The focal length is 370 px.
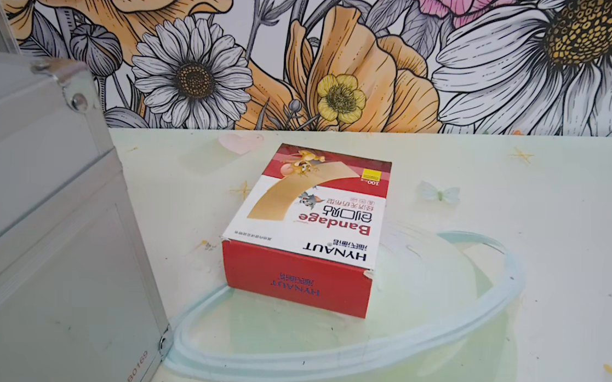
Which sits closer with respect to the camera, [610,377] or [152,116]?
[610,377]

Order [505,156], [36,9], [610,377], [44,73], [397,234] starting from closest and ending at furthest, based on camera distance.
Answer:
[44,73] < [610,377] < [397,234] < [36,9] < [505,156]

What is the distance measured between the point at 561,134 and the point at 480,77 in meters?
0.156

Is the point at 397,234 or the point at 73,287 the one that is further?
the point at 397,234

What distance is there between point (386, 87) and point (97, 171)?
0.357 meters

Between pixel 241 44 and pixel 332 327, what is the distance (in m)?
0.299

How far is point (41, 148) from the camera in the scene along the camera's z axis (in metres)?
0.128

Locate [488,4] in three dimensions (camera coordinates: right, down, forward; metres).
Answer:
(0.195, -0.184, 0.398)

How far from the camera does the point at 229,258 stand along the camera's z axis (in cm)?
24.7

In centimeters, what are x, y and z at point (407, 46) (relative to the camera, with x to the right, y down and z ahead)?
(11.4, -14.8, 41.8)

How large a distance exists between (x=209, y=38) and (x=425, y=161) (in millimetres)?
265

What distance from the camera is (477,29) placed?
411 mm

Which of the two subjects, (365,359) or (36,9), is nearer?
(365,359)

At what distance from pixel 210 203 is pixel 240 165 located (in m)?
0.067

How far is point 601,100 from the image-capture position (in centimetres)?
46.4

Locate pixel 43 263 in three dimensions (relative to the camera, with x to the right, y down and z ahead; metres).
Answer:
(-0.091, 0.024, 0.131)

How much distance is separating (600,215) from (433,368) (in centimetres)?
25.9

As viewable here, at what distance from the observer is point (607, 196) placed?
374 millimetres

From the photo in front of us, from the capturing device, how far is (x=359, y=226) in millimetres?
255

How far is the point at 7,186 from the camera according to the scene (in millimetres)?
118

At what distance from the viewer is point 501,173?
405 millimetres

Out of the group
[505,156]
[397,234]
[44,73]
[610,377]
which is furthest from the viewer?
[505,156]

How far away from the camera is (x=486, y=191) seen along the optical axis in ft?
1.233
